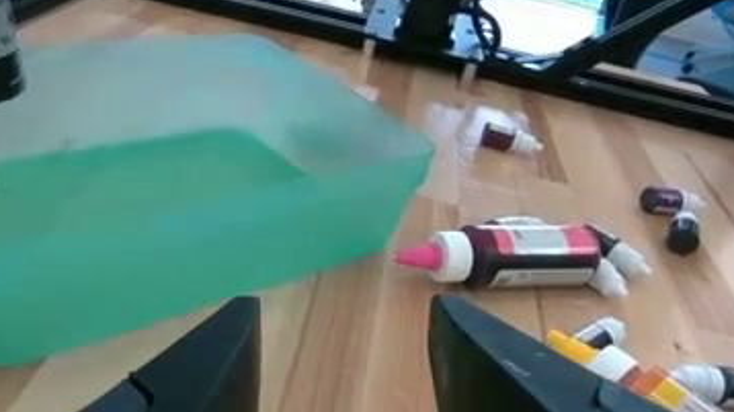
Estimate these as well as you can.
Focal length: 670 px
From where the camera is, is the spot at pixel (286, 35) the more distant one compared to the spot at pixel (109, 240)? Answer in JSON.
Answer: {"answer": true}
What's the camera's distance to the spot at pixel (548, 400) (inches)? Answer in JSON.
Answer: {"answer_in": 2.8}
The spot at pixel (696, 91) is how far from the camera (inches)? Answer in JSON.
Answer: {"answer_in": 30.8}
Which has more distance from the camera: the spot at pixel (491, 382) or the spot at pixel (9, 234)? Answer in JSON.
Answer: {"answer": "spot at pixel (9, 234)"}
Between the spot at pixel (696, 91) and the spot at pixel (109, 240), what's the distance (inches)? Answer in JSON.
Answer: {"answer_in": 28.3}
